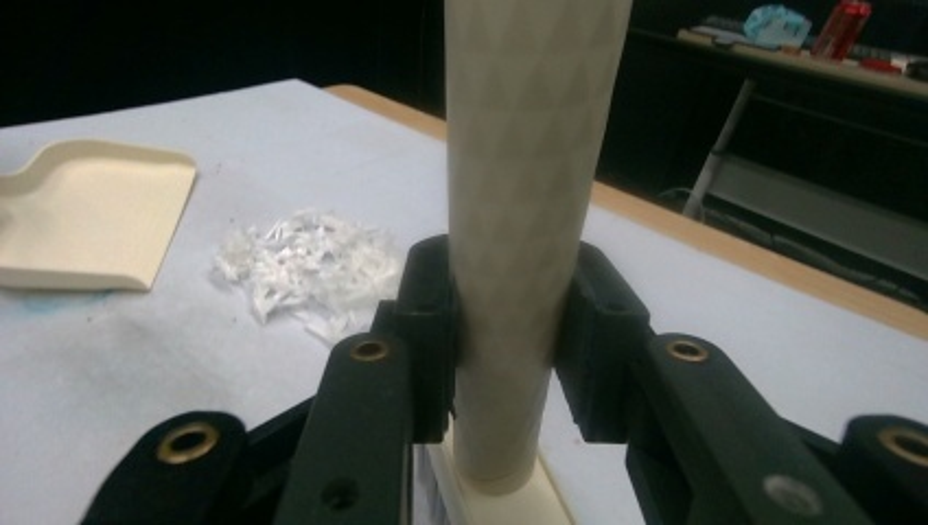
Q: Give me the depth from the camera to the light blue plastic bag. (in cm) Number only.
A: 104.9
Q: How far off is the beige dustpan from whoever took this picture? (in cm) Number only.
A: 36.7
